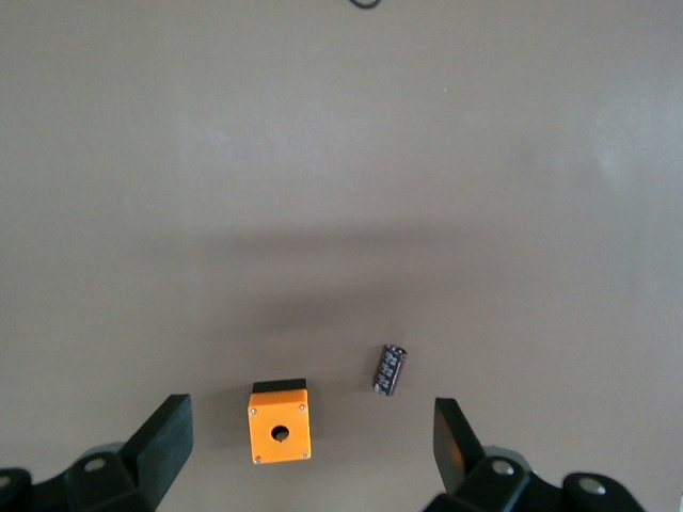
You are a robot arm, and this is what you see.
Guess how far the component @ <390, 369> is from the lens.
About 544 millimetres.
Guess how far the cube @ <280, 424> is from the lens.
About 500 millimetres.
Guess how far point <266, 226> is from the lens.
About 514 millimetres.
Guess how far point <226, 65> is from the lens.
About 474 millimetres.
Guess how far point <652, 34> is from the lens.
About 525 millimetres.
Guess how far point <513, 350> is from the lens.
About 587 millimetres.
